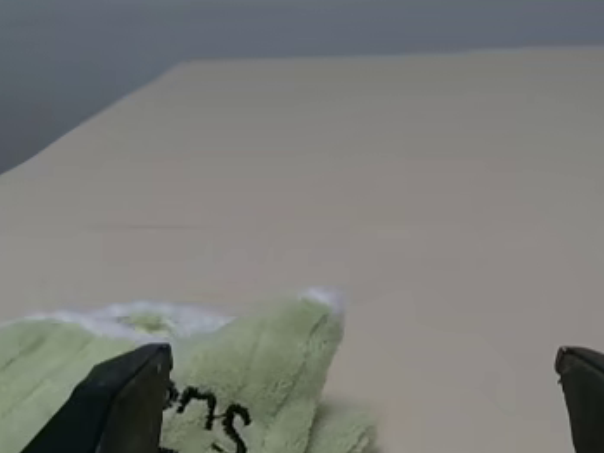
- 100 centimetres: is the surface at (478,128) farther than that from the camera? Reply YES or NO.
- NO
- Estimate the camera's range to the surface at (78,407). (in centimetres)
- approx. 9.2 centimetres
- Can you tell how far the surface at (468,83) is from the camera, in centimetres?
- approx. 77.0 centimetres
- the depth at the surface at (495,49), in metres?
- approx. 0.972 metres
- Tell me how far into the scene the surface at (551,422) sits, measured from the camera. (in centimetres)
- approx. 23.5 centimetres
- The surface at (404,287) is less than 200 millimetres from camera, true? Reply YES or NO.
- NO
